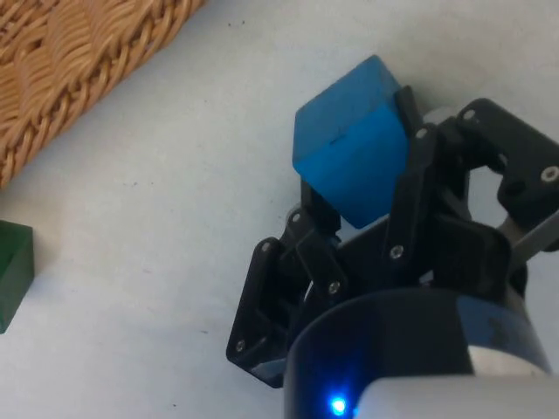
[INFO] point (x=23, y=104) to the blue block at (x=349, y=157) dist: 0.14 meters
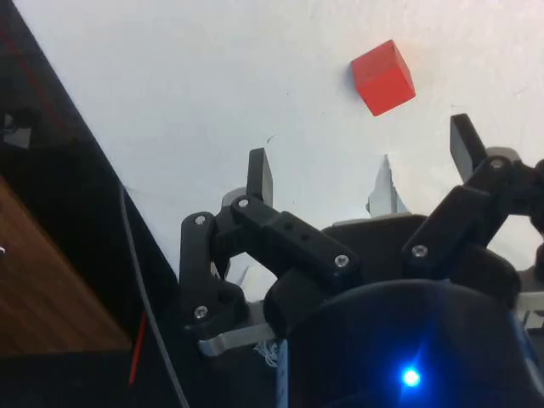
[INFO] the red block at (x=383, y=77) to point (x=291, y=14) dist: 0.12 meters
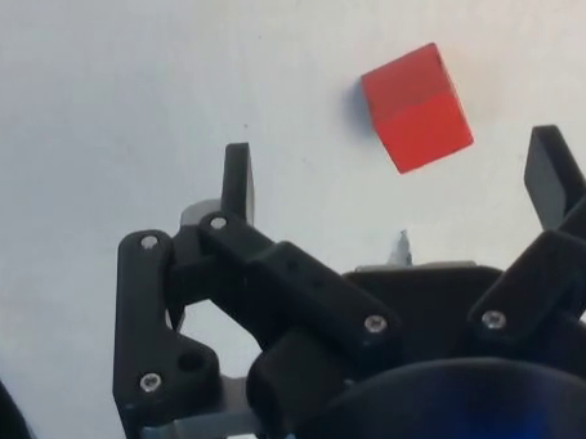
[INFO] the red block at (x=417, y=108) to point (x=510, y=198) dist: 0.17 meters
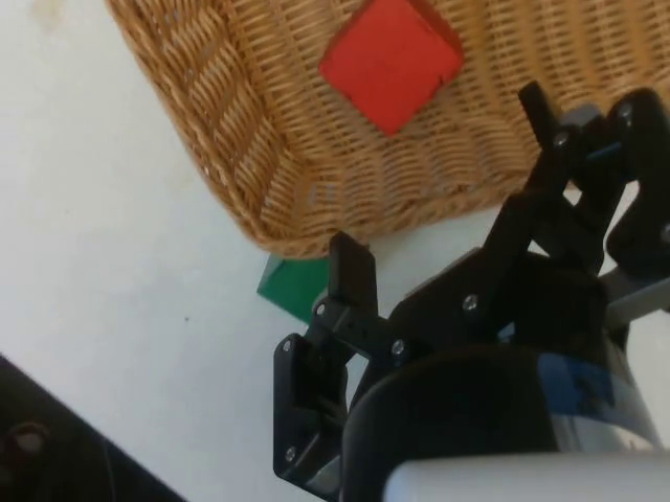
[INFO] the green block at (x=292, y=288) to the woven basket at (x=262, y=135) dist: 0.09 meters
